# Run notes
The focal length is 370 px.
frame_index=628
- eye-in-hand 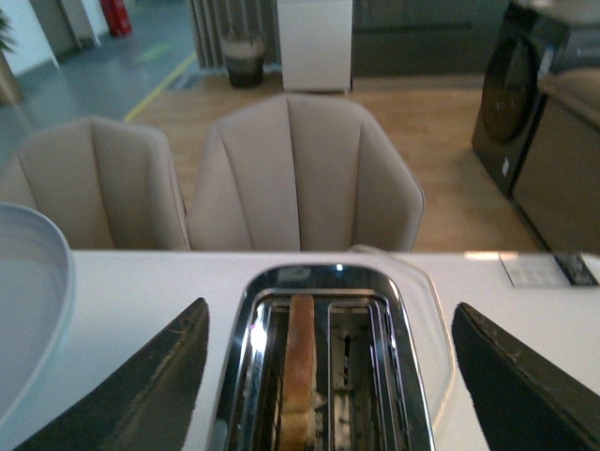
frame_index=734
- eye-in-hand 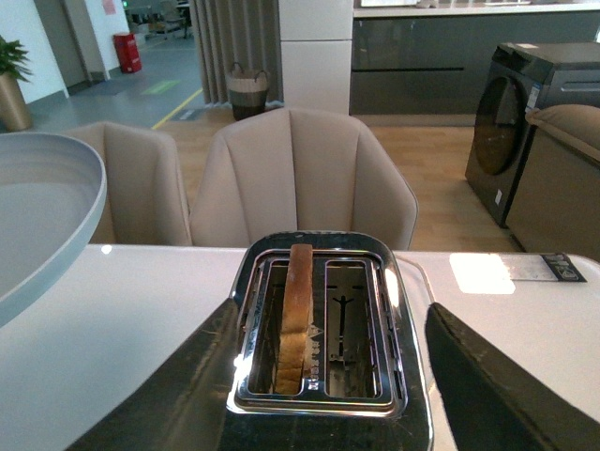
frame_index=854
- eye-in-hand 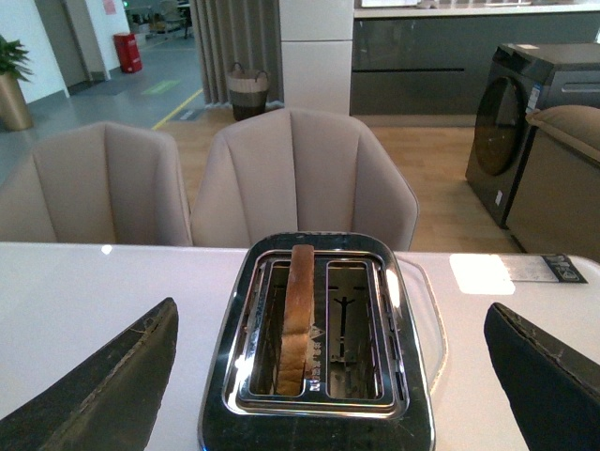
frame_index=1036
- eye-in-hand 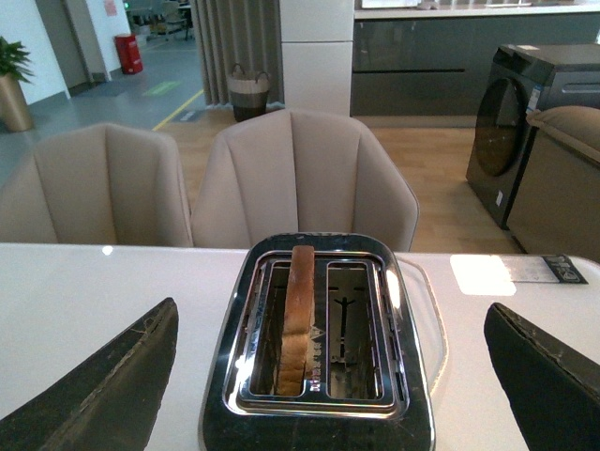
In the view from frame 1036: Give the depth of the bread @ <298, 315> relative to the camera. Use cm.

26.7 centimeters.

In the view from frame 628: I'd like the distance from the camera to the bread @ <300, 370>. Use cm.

25.5 centimeters.

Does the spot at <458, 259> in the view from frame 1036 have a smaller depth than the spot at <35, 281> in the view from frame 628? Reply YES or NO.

NO.

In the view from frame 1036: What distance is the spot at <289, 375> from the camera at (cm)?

25.7 centimeters.

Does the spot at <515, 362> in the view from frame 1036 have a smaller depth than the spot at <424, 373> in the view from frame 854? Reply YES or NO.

YES.

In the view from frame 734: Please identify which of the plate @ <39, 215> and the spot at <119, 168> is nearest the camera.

The plate @ <39, 215>.

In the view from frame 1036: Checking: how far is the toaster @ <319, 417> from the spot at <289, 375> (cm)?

3.7 centimeters.

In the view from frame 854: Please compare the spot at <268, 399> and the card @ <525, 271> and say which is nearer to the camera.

The spot at <268, 399>.

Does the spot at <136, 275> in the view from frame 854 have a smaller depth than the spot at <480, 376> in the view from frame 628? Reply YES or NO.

NO.

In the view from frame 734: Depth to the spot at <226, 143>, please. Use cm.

82.3 centimeters.

